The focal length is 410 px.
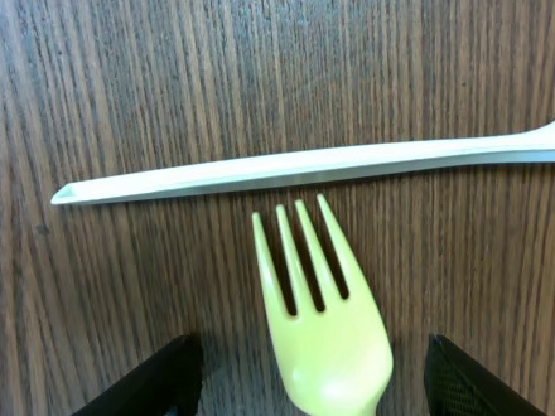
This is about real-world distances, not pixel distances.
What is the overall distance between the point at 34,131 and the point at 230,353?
6.6 centimetres

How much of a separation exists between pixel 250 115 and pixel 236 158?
0.010 m

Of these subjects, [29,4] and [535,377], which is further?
[535,377]

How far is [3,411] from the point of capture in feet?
0.327

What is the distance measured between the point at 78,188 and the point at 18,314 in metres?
0.032

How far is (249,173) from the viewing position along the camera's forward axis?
92mm

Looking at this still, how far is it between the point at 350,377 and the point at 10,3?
106mm

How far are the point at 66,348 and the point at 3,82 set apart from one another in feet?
0.195

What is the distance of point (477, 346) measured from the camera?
10.7 cm

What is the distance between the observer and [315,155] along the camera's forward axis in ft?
0.304

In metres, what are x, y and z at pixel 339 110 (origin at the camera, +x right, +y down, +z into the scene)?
(0.015, -0.023, 0.095)

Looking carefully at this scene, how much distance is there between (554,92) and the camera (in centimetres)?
9.9

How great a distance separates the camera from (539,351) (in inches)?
4.31

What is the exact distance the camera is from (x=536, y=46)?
97mm

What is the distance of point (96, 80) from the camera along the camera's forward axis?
0.090 m

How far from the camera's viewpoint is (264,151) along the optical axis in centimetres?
9.4

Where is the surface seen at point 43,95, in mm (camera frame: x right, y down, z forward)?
(-48, -24, 89)

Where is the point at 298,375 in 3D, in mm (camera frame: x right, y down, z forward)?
(5, 38, 93)

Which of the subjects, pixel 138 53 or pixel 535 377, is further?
pixel 535 377
